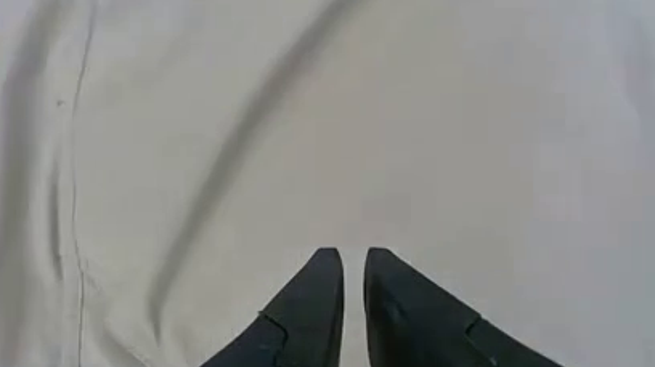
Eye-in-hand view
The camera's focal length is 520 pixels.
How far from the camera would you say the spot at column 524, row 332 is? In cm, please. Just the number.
19.6
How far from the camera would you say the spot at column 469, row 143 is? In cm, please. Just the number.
21.2
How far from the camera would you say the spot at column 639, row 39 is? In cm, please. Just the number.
20.5
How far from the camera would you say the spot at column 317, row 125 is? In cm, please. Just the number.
21.8
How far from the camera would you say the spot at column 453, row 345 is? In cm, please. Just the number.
6.6
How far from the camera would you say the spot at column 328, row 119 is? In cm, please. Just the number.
21.8
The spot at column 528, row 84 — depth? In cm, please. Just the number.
20.9
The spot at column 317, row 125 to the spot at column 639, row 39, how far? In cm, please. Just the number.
12.7
